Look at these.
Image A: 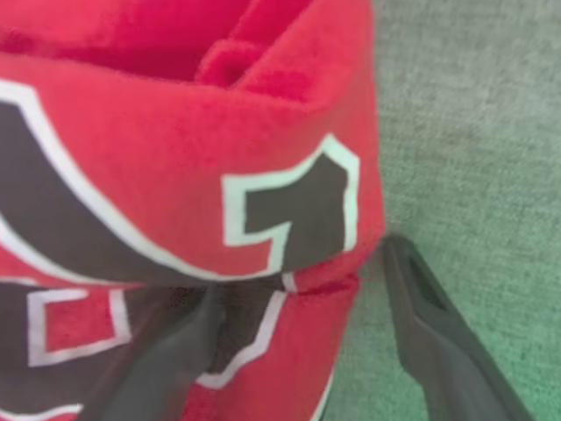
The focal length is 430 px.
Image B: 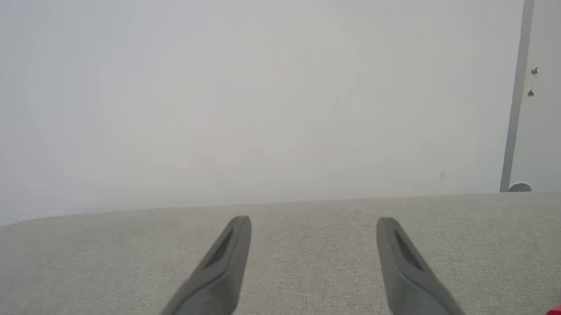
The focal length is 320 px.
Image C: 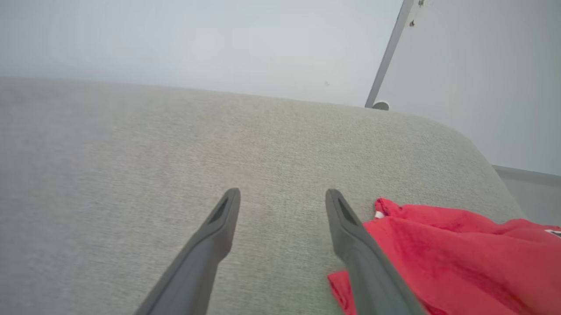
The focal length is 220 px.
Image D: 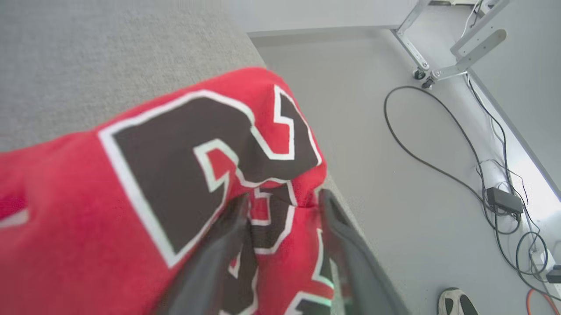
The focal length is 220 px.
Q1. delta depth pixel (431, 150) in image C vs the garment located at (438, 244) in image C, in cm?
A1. 14.1 centimeters.

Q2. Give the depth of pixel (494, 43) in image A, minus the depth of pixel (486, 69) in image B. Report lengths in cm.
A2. -40.7 centimeters.

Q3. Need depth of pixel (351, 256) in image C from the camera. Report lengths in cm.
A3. 7.7 centimeters.

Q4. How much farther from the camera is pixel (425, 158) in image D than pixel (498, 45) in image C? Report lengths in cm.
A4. 30.2 centimeters.

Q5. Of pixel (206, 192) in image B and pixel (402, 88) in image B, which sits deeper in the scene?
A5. Pixel (206, 192) in image B.

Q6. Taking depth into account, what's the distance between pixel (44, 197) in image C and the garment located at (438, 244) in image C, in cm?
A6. 32.0 centimeters.

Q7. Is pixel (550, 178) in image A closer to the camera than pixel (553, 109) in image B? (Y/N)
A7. Y.

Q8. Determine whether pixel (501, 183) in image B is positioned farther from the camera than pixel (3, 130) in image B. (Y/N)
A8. N.

